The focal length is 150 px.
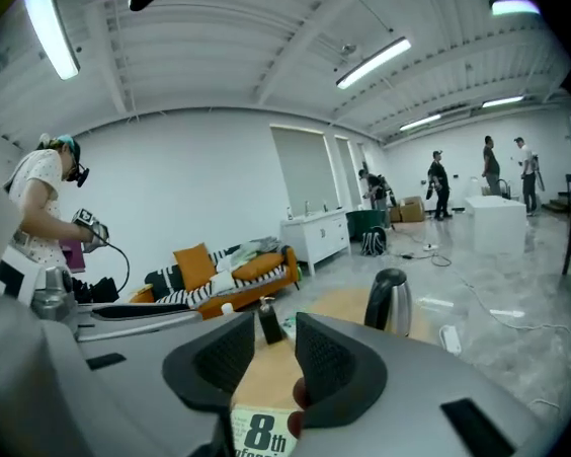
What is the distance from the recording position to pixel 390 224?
347.2 cm

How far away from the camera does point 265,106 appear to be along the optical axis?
209.4cm

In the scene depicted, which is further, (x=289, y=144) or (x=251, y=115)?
(x=289, y=144)

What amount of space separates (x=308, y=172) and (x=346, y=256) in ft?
5.42

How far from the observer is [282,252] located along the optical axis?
1618 millimetres

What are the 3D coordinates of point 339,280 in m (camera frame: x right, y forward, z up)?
(0.648, 1.712, -0.603)

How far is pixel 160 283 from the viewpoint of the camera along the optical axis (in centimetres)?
132.5

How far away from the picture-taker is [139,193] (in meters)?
1.32

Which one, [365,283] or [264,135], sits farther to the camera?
[264,135]

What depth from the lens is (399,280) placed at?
14.20 inches

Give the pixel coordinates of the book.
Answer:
(259, 446)

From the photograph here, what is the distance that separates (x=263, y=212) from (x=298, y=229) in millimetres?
560

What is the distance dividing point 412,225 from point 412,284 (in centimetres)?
284.3

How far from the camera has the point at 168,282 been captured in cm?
137.4

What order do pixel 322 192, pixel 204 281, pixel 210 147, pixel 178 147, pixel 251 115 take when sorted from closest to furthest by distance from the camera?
pixel 204 281 → pixel 178 147 → pixel 210 147 → pixel 251 115 → pixel 322 192

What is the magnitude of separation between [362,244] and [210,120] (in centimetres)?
292.6

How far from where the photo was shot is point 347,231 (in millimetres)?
2488

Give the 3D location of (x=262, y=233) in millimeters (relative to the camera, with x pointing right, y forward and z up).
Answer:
(-323, 2151, -71)
